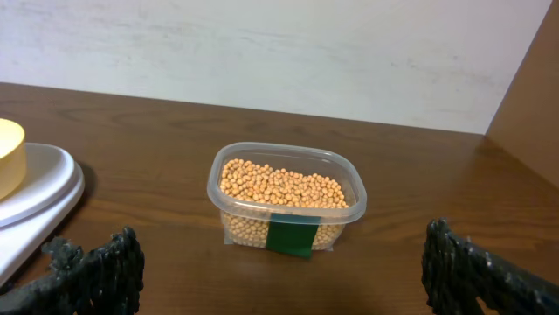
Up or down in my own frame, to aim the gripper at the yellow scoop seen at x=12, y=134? You'd move down.
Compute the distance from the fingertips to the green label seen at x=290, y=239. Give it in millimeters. Around 188 mm, I'd say.
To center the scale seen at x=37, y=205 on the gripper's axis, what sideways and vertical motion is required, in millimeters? Move the gripper 229 mm to the left and 83 mm down.
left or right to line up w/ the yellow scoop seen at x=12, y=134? Left, that's it.
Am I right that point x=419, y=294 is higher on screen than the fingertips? No.
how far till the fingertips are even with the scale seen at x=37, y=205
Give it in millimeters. 151 mm ahead.
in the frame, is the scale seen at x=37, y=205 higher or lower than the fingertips In the frame, the scale seen at x=37, y=205 appears higher than the fingertips.
